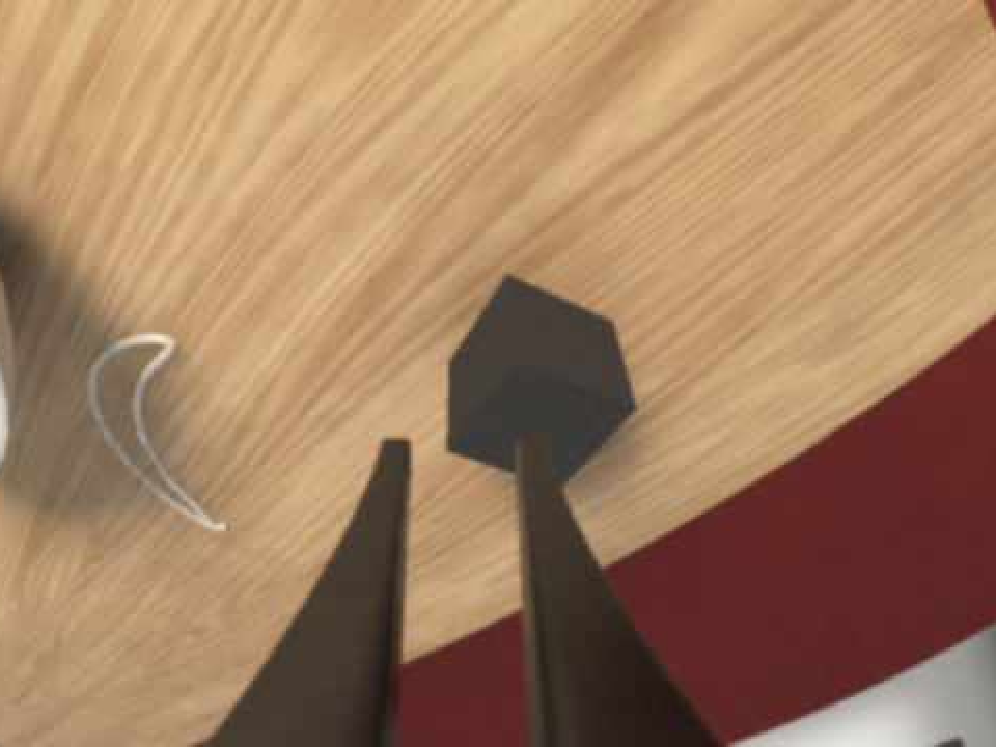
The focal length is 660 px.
Operator: The gripper needs to line up with the spot at (901, 299); what side-to-side move does that take?
Robot: right 0.179 m
Operator: Euclidean distance, fingertips → the block near (536, 380)?
Robot: 0.090 m
Operator: Give me the fingertip distance to the spot at (202, 515).
Robot: 0.255 m
Operator: Does the direction the gripper faces take it within 0.01 m of the spot at (472, 233)?
Robot: no
